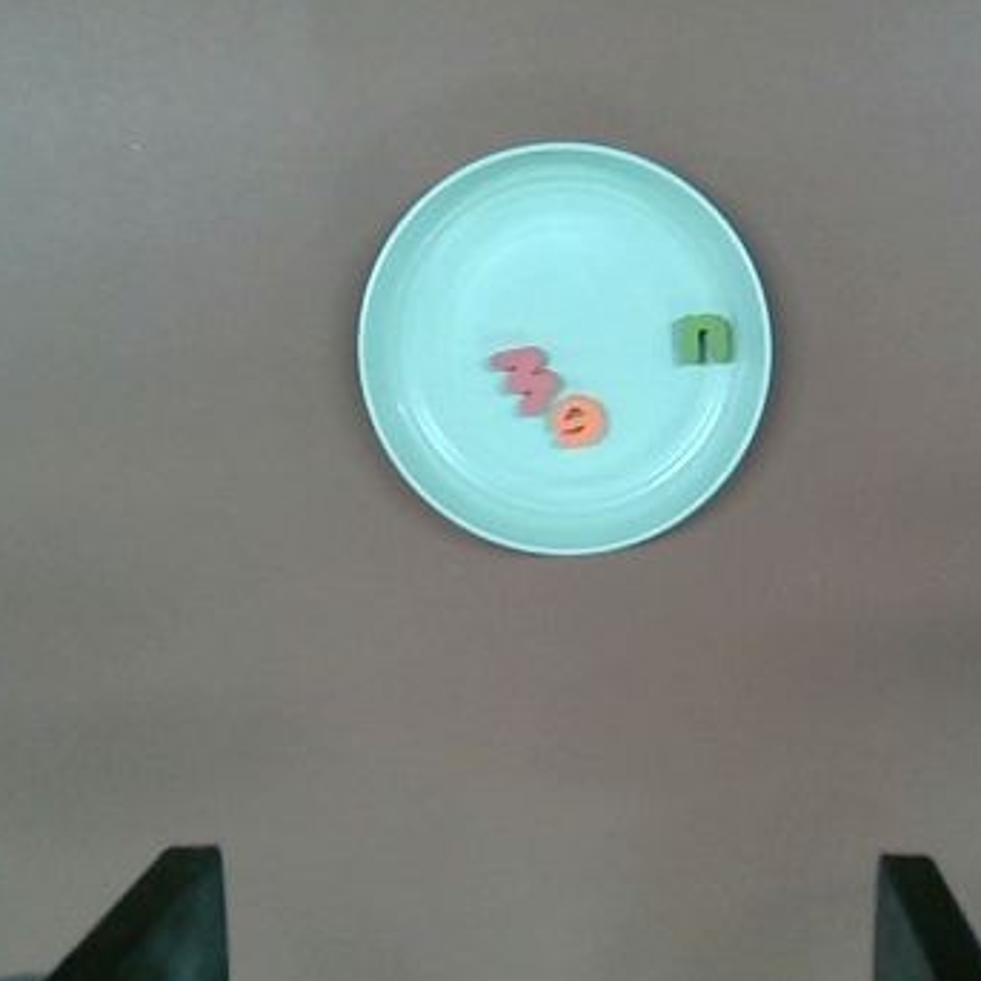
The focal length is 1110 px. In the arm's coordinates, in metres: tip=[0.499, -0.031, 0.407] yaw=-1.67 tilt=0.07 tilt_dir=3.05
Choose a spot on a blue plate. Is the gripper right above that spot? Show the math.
Blue plate: pixel (564, 250)
Spot straight below the gripper: (603, 449)
Offset right in the image ~ -0.018 m
Offset up in the image ~ 0.100 m
Image right, in the arm's axes = (cos(yaw), sin(yaw)) = (cos(-1.67), sin(-1.67)) = (-0.099, -0.995)
Image up, in the arm's axes = (-sin(yaw), cos(yaw)) = (0.995, -0.099)
Move = offset right * image right + offset up * image up = -0.018 * (-0.099, -0.995) + 0.100 * (0.995, -0.099) = (0.101, 0.008) m
New position = tip + move = (0.499, -0.031) + (0.101, 0.008) = (0.600, -0.023) m
Length of the move = sqrt(0.101**2 + 0.008**2) = 0.101 m
Lined up (within 0.02 m)? 0.101 >= 0.02, so no
